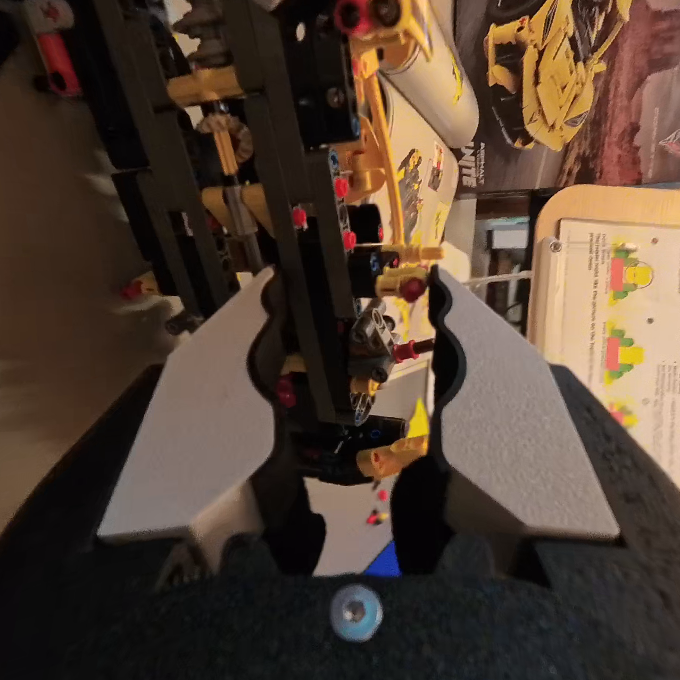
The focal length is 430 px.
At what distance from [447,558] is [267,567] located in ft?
0.080

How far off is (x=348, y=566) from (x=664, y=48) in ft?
1.959

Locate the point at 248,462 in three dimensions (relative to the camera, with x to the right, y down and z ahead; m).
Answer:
(-0.015, 0.020, 0.073)

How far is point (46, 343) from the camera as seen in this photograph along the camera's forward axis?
6.15 inches

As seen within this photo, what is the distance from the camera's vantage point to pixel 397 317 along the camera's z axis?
0.429 m

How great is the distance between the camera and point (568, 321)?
1.481ft

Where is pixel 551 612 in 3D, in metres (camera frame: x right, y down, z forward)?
(0.025, 0.031, 0.050)

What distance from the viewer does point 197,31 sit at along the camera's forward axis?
0.377 ft

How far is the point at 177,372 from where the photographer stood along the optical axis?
0.306 feet

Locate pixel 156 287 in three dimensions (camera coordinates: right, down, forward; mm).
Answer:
(-70, -21, 168)

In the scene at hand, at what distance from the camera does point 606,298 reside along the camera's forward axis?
0.448 metres

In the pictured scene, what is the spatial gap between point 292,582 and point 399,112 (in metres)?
0.367

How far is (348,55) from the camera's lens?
0.106 metres

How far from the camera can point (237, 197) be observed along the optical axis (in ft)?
0.432

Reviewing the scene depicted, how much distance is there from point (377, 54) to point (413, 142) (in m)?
0.240

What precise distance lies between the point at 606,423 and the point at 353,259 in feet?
0.277

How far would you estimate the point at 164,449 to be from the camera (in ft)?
0.253

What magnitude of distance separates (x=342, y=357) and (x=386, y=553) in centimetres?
35.8
